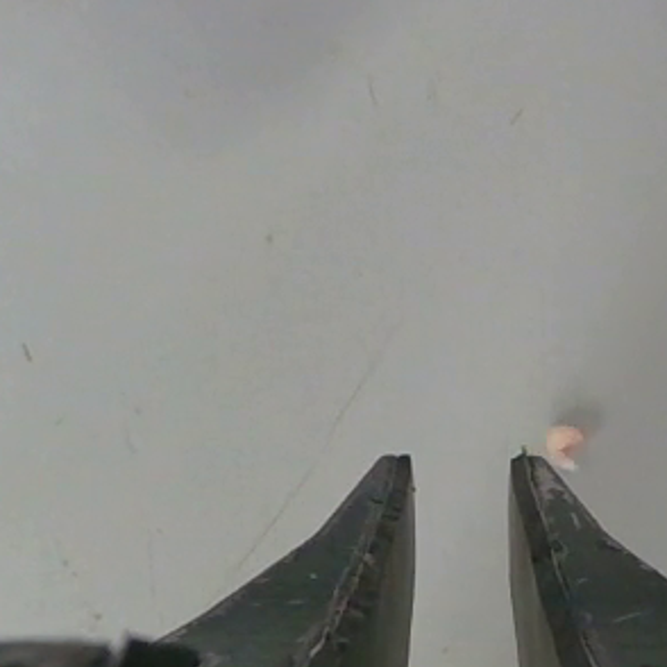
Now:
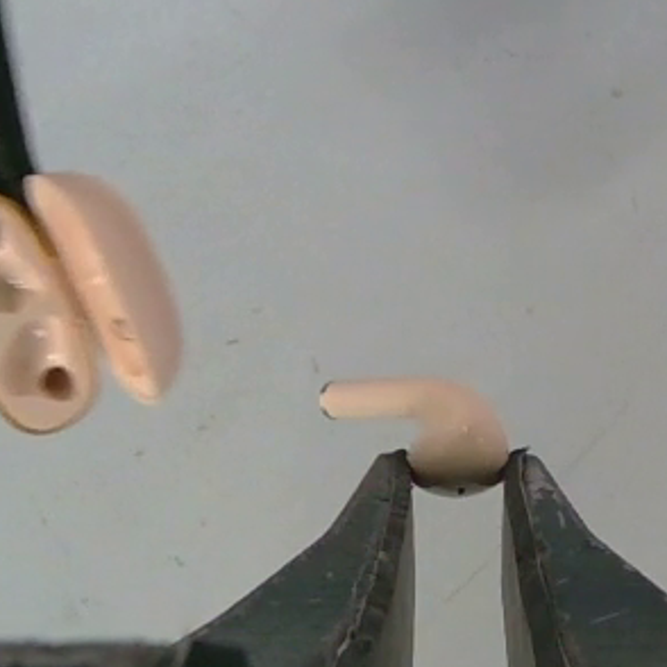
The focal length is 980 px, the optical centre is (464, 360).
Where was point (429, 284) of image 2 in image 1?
[145, 233]
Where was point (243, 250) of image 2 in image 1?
out of view
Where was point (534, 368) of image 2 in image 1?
[285, 302]
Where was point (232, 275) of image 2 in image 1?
out of view
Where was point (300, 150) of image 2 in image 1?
out of view
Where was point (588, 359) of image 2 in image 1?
[347, 279]
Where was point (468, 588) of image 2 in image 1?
[251, 560]
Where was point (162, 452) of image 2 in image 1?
out of view
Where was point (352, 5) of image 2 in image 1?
out of view
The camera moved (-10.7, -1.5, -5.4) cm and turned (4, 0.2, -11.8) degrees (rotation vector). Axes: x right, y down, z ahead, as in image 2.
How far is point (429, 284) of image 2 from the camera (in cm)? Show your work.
Same point in image 1: (145, 233)
Lens distortion: small
Corrected for the turn = (145, 233) rotated by (-4, -0.2, 11.8) degrees = (170, 239)
Parallax in x = 170 - 429 = -259 px
Pixels from centre = 170 - 464 = -294 px
Depth = (focal length × move right - pixels from centre × move ahead) / parallax = (980 × (-10.7) - (-294) × (-5.4)) / (-259) = (-10486 - 1587.6) / (-259) = -12073.6 / (-259) = 46.6 cm
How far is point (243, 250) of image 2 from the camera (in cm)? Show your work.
Same point in image 1: out of view, so can't triangulate
Depth ≈ 44.1 cm
